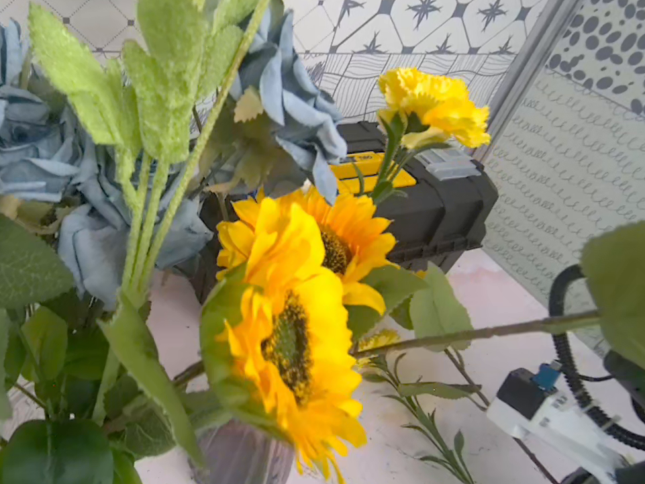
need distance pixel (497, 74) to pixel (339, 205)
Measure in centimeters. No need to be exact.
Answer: 71
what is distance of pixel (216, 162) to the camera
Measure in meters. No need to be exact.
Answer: 0.23
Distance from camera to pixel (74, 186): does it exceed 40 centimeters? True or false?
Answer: false
